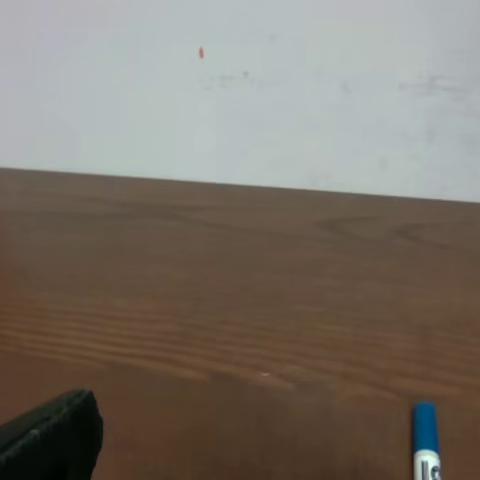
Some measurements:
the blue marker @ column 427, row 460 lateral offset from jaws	Right 6.7 centimeters.
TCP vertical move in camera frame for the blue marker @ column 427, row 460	Down.
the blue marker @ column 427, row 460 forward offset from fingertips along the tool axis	11.1 centimeters.
